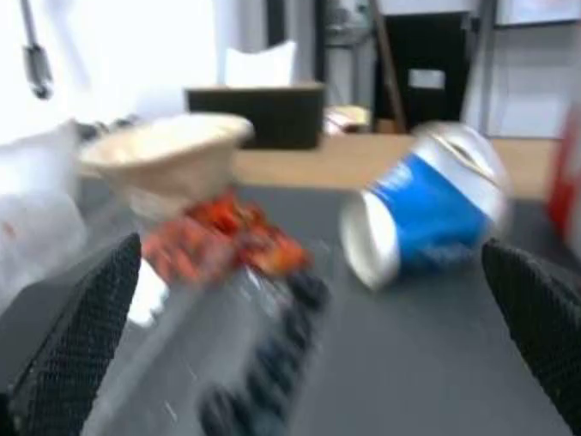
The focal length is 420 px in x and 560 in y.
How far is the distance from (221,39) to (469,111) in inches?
87.30

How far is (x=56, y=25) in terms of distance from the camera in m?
0.801

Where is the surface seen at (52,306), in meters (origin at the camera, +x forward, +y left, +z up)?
(0.082, 0.049, -0.014)

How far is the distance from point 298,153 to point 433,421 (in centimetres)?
47.7

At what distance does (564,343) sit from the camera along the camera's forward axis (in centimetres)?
9.2

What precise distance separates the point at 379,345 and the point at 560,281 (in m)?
0.202

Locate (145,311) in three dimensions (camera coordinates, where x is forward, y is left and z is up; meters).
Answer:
(0.296, 0.106, -0.051)

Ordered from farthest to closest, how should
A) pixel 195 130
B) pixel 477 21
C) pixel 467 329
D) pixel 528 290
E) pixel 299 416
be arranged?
pixel 477 21 → pixel 195 130 → pixel 467 329 → pixel 299 416 → pixel 528 290

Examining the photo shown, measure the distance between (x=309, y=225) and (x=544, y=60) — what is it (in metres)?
2.679

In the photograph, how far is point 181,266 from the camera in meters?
0.336

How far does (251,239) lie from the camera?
1.225ft

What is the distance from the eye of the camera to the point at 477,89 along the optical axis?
2.535m

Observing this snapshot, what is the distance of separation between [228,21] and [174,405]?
62.2 centimetres

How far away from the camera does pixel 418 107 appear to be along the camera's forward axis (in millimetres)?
2644

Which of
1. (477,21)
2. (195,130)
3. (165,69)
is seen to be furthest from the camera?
(477,21)

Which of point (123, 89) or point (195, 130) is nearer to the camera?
point (195, 130)

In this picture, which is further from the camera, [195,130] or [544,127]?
[544,127]

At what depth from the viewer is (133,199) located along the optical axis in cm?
44.0

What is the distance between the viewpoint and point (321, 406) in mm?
246

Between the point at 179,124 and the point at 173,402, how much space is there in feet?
1.211

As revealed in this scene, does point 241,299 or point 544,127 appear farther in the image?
point 544,127

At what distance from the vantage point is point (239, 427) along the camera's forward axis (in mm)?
217

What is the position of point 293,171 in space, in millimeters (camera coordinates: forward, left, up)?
(606, -3, 51)
